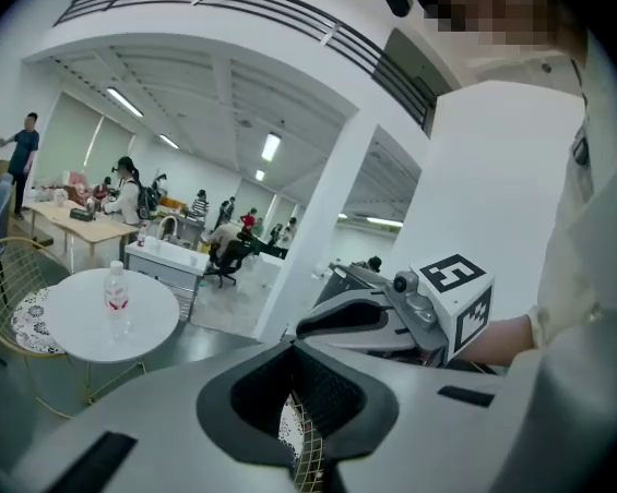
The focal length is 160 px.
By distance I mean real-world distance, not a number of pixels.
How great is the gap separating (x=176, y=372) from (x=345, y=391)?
0.08 m

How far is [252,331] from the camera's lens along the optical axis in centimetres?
165.0

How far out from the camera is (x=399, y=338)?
0.12 m

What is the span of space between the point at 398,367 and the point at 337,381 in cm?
3.4

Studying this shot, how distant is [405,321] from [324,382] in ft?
0.34

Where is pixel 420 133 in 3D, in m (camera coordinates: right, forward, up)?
(1.066, 1.248, 1.066)

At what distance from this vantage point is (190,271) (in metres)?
1.09

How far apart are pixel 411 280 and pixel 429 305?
3.1 cm

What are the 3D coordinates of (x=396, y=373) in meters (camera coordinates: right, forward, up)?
(0.043, 0.061, -0.059)

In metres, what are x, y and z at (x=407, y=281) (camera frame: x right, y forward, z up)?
(0.102, 0.154, -0.035)

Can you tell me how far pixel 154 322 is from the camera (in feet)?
1.02

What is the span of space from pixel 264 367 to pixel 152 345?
43.0 centimetres

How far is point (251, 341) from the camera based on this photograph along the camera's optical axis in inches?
18.39

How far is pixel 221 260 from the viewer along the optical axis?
2380mm

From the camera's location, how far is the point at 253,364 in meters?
0.07

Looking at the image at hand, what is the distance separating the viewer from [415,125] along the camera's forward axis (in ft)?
4.00

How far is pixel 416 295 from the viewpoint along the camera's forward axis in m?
0.15
